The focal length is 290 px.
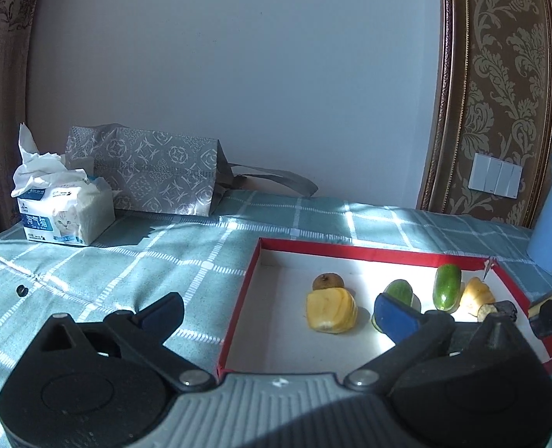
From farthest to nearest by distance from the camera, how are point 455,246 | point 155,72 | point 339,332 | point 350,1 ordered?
point 155,72, point 350,1, point 455,246, point 339,332

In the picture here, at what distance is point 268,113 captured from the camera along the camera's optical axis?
64.8 cm

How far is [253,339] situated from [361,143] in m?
0.558

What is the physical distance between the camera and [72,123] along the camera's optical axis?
0.699 metres

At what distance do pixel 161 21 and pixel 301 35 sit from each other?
1.204 ft

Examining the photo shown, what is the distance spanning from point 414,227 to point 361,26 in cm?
47.5

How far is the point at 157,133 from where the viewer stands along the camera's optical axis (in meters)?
0.391

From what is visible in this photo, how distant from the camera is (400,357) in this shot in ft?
0.216

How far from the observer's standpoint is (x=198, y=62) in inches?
24.14

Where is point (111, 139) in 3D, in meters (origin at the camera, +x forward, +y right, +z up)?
(0.393, -0.263, 0.134)

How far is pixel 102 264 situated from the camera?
11.77 inches

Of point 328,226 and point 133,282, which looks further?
point 328,226

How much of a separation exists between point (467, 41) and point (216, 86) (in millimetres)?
607

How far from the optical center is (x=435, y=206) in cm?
60.4

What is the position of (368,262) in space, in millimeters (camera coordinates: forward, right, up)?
(323, 108, -45)

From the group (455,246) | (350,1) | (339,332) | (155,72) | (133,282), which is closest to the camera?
(339,332)

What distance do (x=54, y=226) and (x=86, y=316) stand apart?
16.9 centimetres

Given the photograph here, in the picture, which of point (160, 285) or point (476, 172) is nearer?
point (160, 285)

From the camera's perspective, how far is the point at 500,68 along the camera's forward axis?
1.494 ft

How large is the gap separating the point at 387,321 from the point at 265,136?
61.3cm

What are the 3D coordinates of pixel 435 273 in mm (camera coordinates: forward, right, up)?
(311, 195, -61)

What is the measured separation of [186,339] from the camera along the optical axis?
0.715ft

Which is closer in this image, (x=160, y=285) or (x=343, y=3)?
(x=160, y=285)
